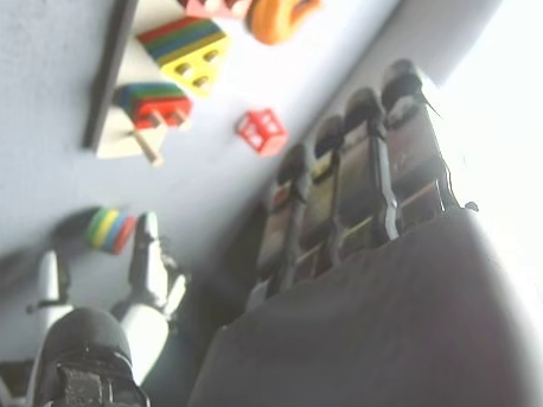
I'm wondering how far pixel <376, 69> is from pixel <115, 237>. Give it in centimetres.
40.8cm
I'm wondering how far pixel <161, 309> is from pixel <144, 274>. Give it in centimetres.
3.7cm
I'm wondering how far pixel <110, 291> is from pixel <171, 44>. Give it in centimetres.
43.8cm
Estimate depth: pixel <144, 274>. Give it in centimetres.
36.6cm
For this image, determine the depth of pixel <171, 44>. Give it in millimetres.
236mm
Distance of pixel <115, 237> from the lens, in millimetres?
392mm
